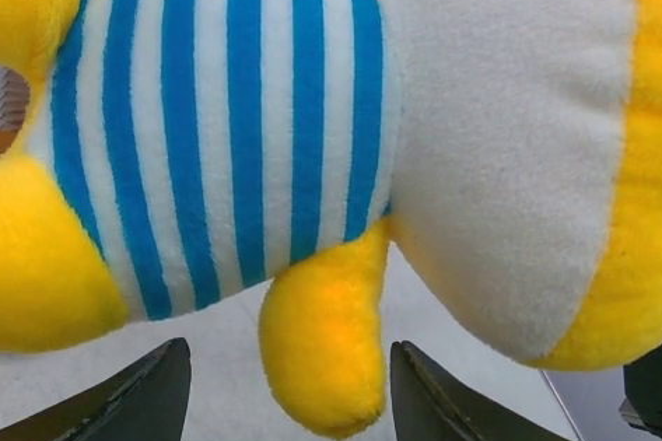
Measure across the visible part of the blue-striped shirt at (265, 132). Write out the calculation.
True span ~ 6.9 cm
Edge pixels: (32, 132), (395, 132)
Apparent span = 395 - 32 = 363 px
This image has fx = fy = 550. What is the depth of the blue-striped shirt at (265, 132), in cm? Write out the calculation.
Distance = focal length * true span / apparent span = 550 * 6.9 / 363 = 10.5 cm
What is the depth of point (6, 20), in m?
0.10
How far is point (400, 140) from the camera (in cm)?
10.8
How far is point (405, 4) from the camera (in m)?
0.10
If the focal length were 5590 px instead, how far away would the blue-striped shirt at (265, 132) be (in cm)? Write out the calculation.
Distance = focal length * true span / apparent span = 5590 * 6.9 / 363 = 106.3 cm
